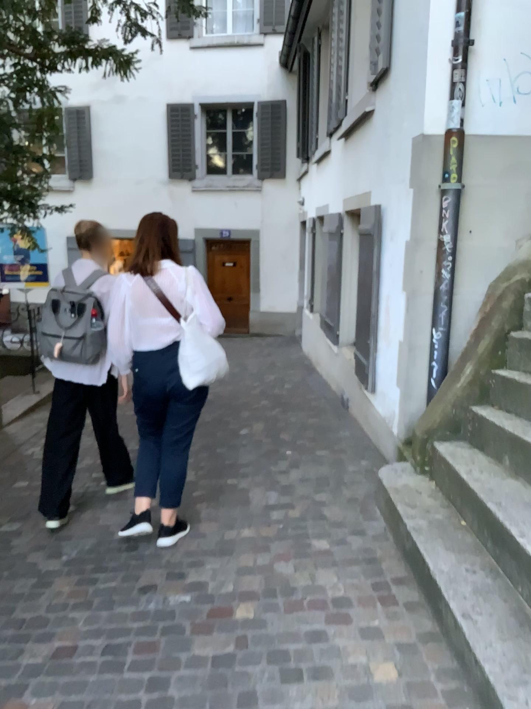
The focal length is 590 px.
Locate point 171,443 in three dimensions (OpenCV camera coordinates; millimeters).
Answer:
(-475, 492, 3035)

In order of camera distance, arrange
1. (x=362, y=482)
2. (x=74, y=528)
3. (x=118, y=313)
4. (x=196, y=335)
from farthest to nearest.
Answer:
(x=362, y=482)
(x=74, y=528)
(x=118, y=313)
(x=196, y=335)

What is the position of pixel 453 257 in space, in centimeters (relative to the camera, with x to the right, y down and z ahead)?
(113, -53, 354)

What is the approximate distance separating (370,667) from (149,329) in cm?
171

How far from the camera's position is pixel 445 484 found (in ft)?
10.2

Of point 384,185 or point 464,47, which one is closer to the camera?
point 464,47

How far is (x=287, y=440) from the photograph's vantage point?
15.8ft

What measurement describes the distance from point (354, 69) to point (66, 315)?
10.8 feet

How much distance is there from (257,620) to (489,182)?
2.76 meters

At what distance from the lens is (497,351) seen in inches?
128

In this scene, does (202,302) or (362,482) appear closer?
(202,302)

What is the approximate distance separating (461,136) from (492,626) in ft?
8.51

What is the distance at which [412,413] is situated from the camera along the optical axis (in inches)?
153

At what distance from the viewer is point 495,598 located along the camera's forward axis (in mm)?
2221

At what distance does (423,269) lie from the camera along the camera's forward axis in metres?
3.83

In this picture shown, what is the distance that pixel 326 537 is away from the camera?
10.1ft

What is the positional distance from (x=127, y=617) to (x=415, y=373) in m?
2.29

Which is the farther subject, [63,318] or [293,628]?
[63,318]

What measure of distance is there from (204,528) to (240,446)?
1.51 m

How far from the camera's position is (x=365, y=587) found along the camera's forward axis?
8.53 feet

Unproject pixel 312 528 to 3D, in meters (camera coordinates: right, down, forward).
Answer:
(0.26, 0.97, 3.18)

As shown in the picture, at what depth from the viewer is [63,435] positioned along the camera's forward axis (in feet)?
10.9

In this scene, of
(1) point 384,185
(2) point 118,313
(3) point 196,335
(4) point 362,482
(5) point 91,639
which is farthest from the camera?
(1) point 384,185
